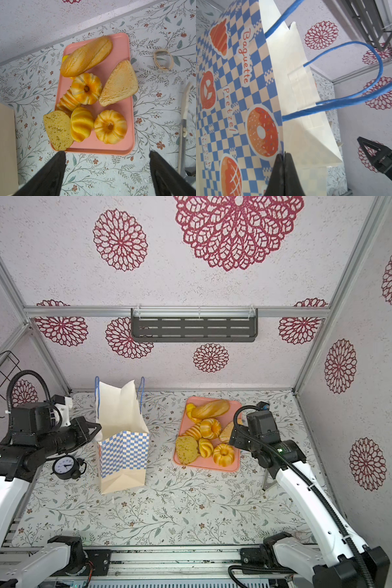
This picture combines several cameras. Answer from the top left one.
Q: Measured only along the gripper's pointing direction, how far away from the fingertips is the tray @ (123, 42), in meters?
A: Approx. 0.370 m.
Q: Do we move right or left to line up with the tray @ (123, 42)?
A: Right, judging by the image.
